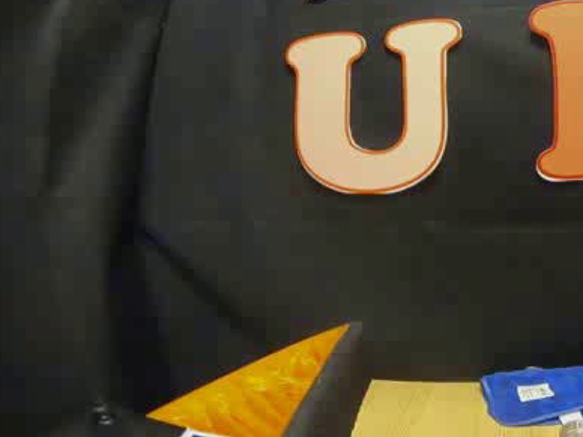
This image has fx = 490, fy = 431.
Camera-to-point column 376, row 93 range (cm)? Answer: Around 74.6 cm.
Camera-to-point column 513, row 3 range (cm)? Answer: Around 62.8 cm.
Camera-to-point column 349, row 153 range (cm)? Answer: Around 76.8 cm.
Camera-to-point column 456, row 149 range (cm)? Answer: Around 67.5 cm.
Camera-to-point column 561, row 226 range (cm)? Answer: Around 60.9 cm.
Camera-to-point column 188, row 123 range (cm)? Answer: Around 94.4 cm.
